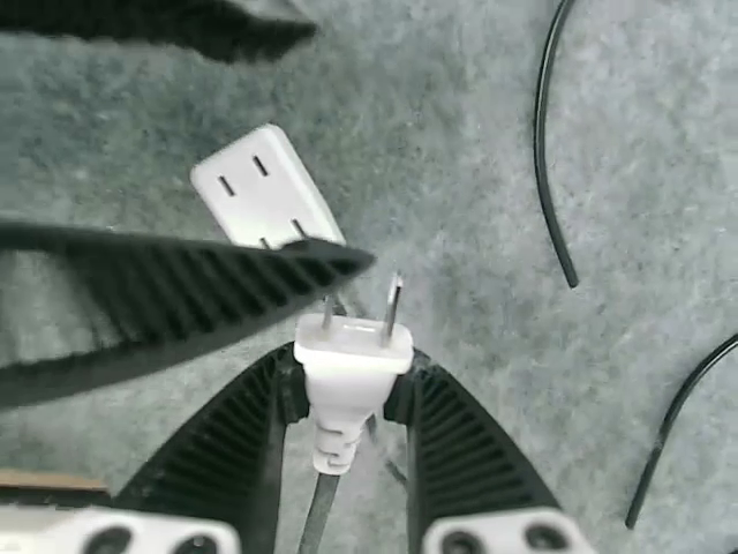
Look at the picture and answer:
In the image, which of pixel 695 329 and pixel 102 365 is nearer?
pixel 102 365

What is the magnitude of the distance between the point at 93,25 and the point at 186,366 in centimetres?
11.8

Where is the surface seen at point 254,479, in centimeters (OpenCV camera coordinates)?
(-2.1, 3.4, 8.9)

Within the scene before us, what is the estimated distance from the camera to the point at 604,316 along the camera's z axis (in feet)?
0.671

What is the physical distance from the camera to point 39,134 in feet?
0.547

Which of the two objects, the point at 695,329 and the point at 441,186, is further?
the point at 695,329

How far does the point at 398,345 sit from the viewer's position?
11.5cm

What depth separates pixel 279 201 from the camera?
16.6cm

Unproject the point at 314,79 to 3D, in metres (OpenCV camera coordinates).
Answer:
(-0.021, -0.064, 0.167)

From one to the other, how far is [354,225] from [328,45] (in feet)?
0.192

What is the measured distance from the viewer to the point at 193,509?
0.079 meters

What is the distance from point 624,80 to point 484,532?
158 millimetres

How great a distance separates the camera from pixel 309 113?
171mm

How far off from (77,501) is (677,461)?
10.02 inches

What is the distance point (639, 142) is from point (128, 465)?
9.08 inches

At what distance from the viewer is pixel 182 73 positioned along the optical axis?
16.4 cm

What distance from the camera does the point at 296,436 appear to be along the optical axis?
213mm

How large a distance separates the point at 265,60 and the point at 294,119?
1.9cm

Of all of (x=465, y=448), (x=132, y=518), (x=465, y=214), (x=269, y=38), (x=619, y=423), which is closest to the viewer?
(x=132, y=518)

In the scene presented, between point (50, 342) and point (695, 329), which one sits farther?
point (695, 329)

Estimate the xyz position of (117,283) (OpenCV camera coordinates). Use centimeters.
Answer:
(-4.4, 0.1, 8.7)

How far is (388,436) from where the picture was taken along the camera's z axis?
216mm

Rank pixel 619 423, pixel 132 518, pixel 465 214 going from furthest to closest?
pixel 619 423, pixel 465 214, pixel 132 518
